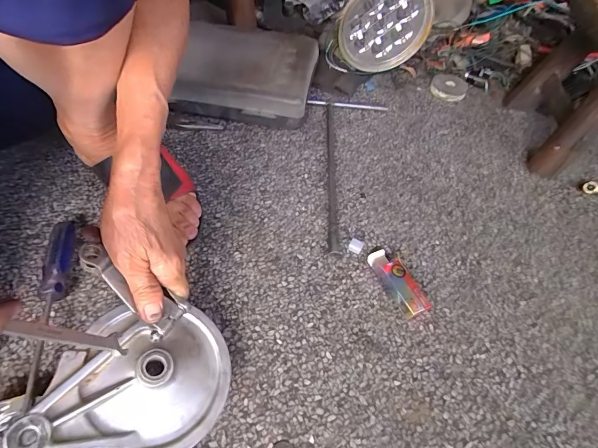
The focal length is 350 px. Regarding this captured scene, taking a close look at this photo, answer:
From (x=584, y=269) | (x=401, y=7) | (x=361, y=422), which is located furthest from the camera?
(x=401, y=7)

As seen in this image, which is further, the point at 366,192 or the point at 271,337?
the point at 366,192

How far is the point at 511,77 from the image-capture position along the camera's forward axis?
693mm

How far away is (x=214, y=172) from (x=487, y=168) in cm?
41.5

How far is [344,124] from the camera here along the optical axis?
581mm

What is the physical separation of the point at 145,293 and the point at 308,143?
1.151 feet

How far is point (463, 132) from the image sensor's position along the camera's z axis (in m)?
0.611

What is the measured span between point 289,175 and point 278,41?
25.3 centimetres

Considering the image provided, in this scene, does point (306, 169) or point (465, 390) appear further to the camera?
point (306, 169)

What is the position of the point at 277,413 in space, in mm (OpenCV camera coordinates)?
(-21, 178, 323)

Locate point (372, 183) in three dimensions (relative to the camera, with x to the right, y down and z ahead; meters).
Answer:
(0.104, -0.058, 0.509)

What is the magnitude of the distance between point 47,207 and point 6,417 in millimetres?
245

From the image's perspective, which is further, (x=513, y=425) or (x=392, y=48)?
(x=392, y=48)

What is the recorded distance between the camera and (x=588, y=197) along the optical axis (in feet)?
1.836

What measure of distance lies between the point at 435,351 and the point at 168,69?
0.382 m

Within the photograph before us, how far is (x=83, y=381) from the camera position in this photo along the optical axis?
0.266m

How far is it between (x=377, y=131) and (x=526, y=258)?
0.916 ft

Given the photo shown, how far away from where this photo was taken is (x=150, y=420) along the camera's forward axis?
0.269 metres

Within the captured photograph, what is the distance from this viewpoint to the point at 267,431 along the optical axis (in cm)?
31.3

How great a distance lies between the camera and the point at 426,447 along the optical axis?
1.068ft

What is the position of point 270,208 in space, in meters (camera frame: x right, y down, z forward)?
(-0.039, -0.021, 0.463)

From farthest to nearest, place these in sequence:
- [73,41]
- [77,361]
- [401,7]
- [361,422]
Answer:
[401,7] > [361,422] > [77,361] > [73,41]

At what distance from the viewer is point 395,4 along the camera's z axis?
628 mm
